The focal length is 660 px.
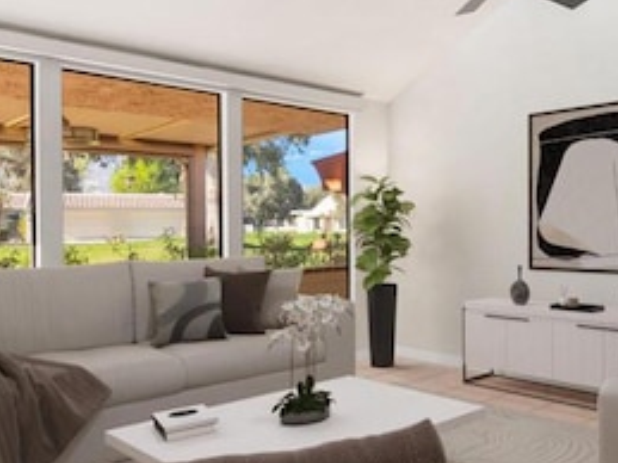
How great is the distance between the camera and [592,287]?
15.0ft

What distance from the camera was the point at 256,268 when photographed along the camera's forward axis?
4.97 metres

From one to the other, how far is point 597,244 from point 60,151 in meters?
3.77

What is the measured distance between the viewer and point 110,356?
4014 mm

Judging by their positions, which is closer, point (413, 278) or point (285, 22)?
point (285, 22)

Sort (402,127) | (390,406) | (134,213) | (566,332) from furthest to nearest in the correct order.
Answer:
1. (402,127)
2. (134,213)
3. (566,332)
4. (390,406)

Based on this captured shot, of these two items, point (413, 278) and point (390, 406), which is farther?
point (413, 278)

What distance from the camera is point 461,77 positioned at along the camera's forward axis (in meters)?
5.53

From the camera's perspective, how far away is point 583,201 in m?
4.57

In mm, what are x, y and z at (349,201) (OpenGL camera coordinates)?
(433, 284, -6331)

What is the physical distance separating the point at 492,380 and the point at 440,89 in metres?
2.56

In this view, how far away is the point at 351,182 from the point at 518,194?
177 centimetres

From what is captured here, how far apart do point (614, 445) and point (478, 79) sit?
3.70 m

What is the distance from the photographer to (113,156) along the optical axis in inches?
204

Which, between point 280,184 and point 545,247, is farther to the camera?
point 280,184

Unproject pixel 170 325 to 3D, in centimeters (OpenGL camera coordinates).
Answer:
(-78, -57, -434)

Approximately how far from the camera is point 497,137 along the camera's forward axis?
5.23 metres

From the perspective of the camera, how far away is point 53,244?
16.0ft

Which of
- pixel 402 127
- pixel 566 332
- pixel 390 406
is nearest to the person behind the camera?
pixel 390 406

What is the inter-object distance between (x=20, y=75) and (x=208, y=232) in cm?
168

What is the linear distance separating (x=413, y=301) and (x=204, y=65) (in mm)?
2696

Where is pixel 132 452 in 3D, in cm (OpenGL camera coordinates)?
(-63, -84, -275)

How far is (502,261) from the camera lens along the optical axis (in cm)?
525
